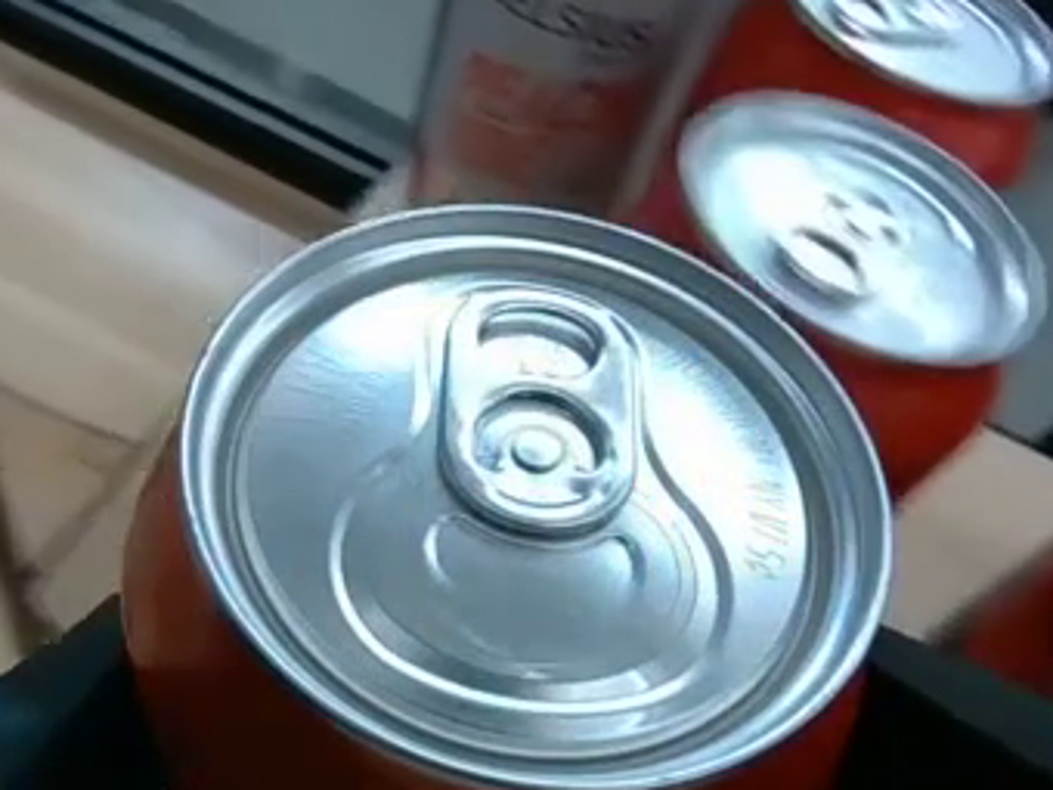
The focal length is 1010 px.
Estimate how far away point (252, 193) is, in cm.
36.7
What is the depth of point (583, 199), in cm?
24.2
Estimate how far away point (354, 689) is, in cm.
6.5
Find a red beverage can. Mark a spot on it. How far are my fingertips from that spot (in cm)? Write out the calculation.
Where the fingertips would meet: at (502, 647), depth ~ 10.9 cm
Red beverage can: at (509, 546), depth ~ 7.3 cm
Forward = object depth - fingertip depth = 7.3 - 10.9 = -3.6 cm
Right of the fingertips ~ -0.3 cm
Down from the fingertips ~ -1.3 cm
Straight-line distance = sqrt(forward**2 + right**2 + down**2) = sqrt((-3.6)**2 + (-0.3)**2 + (-1.3)**2) = 3.8 cm
